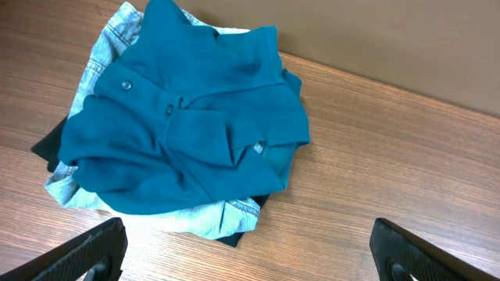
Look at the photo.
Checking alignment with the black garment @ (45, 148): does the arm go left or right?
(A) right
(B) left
(B) left
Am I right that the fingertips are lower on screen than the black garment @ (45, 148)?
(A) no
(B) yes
(B) yes
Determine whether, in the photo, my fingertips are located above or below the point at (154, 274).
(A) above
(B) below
(A) above
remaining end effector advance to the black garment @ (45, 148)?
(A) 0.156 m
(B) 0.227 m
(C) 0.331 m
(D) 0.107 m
(B) 0.227 m
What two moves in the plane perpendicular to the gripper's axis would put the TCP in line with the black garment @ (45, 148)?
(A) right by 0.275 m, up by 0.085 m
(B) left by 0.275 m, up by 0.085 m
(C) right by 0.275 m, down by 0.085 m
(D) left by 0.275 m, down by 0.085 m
(D) left by 0.275 m, down by 0.085 m
